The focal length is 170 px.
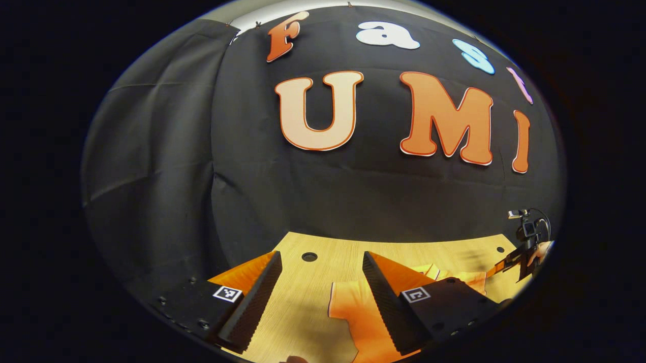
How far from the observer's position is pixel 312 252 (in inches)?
22.47

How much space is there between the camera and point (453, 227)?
0.456 m

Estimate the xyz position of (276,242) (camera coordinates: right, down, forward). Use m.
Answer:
(-0.223, 0.331, 0.701)

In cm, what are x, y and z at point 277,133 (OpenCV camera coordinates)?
(-17.9, -21.5, 59.5)

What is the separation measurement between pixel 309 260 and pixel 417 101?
2.307 feet

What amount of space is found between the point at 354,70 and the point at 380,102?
0.529 feet

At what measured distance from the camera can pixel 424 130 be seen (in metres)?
0.404

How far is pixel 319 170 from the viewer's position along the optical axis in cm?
57.7

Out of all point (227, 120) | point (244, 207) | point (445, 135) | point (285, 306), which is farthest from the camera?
point (244, 207)

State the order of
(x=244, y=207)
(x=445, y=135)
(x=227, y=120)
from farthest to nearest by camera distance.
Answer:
(x=244, y=207) > (x=227, y=120) > (x=445, y=135)

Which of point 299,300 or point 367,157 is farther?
point 367,157

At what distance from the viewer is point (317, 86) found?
1.572ft

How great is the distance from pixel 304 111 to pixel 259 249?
0.713 metres

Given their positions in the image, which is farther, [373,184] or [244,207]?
[244,207]

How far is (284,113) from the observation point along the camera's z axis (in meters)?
0.555

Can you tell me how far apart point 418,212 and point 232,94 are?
896mm

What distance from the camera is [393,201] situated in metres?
0.519

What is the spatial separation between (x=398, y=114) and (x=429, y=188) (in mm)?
285

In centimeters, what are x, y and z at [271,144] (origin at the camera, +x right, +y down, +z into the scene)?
(-20.6, -16.6, 61.0)

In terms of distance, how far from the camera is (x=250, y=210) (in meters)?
0.640

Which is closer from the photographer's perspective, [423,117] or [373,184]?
[423,117]

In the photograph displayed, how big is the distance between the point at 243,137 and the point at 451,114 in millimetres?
746

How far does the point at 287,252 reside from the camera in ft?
1.882
